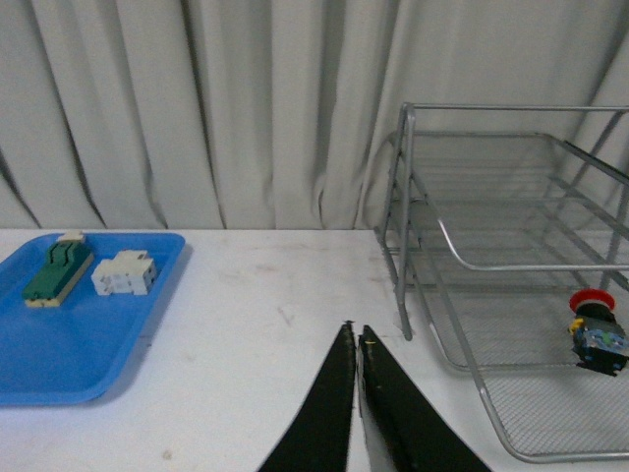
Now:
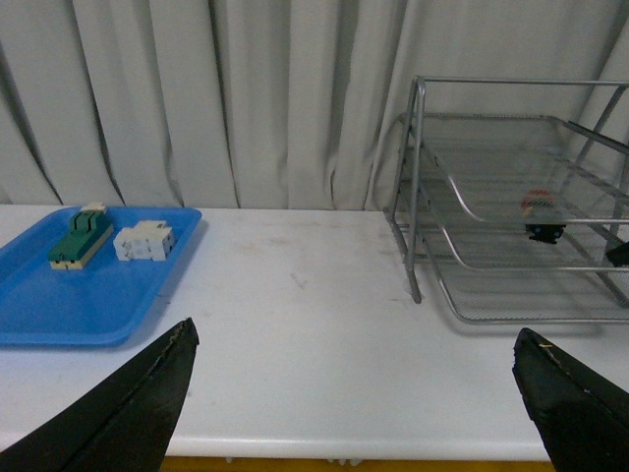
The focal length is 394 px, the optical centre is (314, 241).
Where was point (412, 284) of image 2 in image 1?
[402, 319]
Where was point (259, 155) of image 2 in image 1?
[244, 177]
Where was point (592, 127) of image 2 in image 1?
[589, 149]
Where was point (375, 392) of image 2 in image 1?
[364, 449]
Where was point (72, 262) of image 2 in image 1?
[48, 299]
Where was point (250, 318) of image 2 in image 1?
[234, 362]
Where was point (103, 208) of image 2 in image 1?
[81, 238]
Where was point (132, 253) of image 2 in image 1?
[111, 287]
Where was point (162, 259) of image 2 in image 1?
[144, 293]
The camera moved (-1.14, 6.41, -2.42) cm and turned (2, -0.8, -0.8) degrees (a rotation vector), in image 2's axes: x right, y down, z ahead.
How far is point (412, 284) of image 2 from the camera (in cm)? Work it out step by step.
In image 1: (402, 319)
Lens distortion: small
With the camera's turn undone = (402, 319) rotated by (-2, 0.8, 0.8) degrees = (407, 335)
Parallax in y = 335 - 284 = 51 px
Pixels from centre = 335 - 241 = 94 px
Depth = (focal length * move down - pixels from centre * move ahead) / parallax = (394 * 6.41 - 94 * (-2.42)) / 51 = (2525.54 - (-227.48)) / 51 = 2753.02 / 51 = 54.0 cm
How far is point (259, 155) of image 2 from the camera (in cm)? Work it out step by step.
In image 1: (244, 177)
Lens distortion: small
With the camera's turn undone = (244, 177) rotated by (-2, 0.8, 0.8) degrees = (251, 190)
Parallax in y = 190 - 155 = 35 px
Pixels from centre = 190 - 241 = -51 px
Depth = (focal length * move down - pixels from centre * move ahead) / parallax = (394 * 6.41 - (-51) * (-2.42)) / 35 = (2525.54 - 123.42) / 35 = 2402.12 / 35 = 68.6 cm
